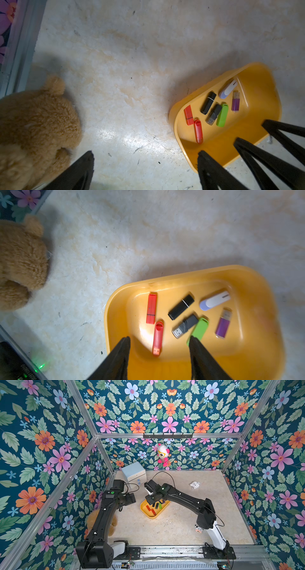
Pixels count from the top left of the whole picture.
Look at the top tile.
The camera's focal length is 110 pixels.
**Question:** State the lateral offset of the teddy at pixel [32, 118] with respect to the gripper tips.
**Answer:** Left 164 mm

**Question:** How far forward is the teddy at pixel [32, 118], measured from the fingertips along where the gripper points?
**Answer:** 59 mm

